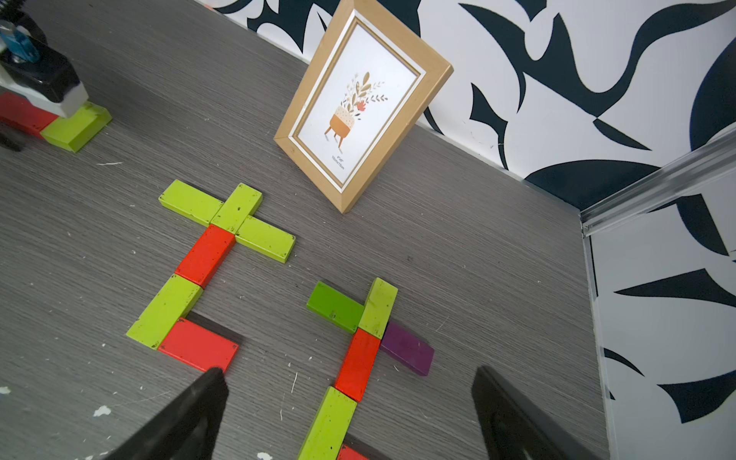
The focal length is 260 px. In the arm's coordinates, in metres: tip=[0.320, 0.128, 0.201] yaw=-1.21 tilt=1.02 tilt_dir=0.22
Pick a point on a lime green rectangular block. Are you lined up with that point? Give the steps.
Lime green rectangular block: pixel (333, 401)
Going straight down, the gripper lands at: (312, 390)
Offset right in the image ≈ 0.019 m
Offset up in the image ≈ -0.008 m
Image right, in the arm's axes = (cos(yaw), sin(yaw)) = (cos(-1.21), sin(-1.21)) = (0.353, -0.936)
Image up, in the arm's axes = (-sin(yaw), cos(yaw)) = (0.936, 0.353)
Move = offset right × image right + offset up × image up = 0.019 × (0.353, -0.936) + (-0.008) × (0.936, 0.353) = (-0.001, -0.021) m
New position = tip + move = (0.320, 0.128) + (-0.001, -0.021) = (0.319, 0.107) m
Distance to move = √((-0.001)² + (-0.021)²) = 0.021 m
Lined up (within 0.02 m)? 0.021 ≥ 0.02, so no
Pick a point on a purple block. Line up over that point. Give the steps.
Purple block: pixel (402, 345)
Going straight down, the gripper lands at: (312, 390)
Offset right in the image ≈ 0.092 m
Offset up in the image ≈ 0.040 m
Image right, in the arm's axes = (cos(yaw), sin(yaw)) = (cos(-1.21), sin(-1.21)) = (0.353, -0.936)
Image up, in the arm's axes = (-sin(yaw), cos(yaw)) = (0.936, 0.353)
Move = offset right × image right + offset up × image up = 0.092 × (0.353, -0.936) + 0.040 × (0.936, 0.353) = (0.070, -0.072) m
New position = tip + move = (0.320, 0.128) + (0.070, -0.072) = (0.390, 0.056) m
Distance to move = √(0.070² + (-0.072)²) = 0.100 m
Lined up before the move (within 0.02 m)? 0.100 ≥ 0.02, so no
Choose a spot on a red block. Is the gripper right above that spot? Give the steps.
Red block: pixel (197, 267)
Going straight down, the gripper lands at: (312, 390)
Offset right in the image ≈ -0.126 m
Offset up in the image ≈ 0.099 m
Image right, in the arm's axes = (cos(yaw), sin(yaw)) = (cos(-1.21), sin(-1.21)) = (0.353, -0.936)
Image up, in the arm's axes = (-sin(yaw), cos(yaw)) = (0.936, 0.353)
Move = offset right × image right + offset up × image up = -0.126 × (0.353, -0.936) + 0.099 × (0.936, 0.353) = (0.048, 0.153) m
New position = tip + move = (0.320, 0.128) + (0.048, 0.153) = (0.368, 0.281) m
Distance to move = √(0.048² + 0.153²) = 0.160 m
Lined up (within 0.02 m)? 0.160 ≥ 0.02, so no
